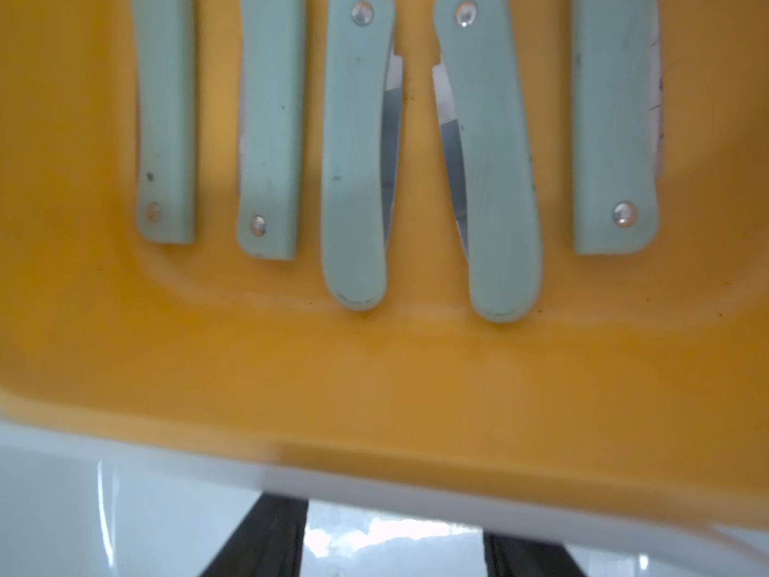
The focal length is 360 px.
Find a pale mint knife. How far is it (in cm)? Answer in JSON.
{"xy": [272, 0], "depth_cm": 11.3}
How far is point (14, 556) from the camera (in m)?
0.170
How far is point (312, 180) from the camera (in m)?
0.123
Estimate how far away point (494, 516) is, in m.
0.064
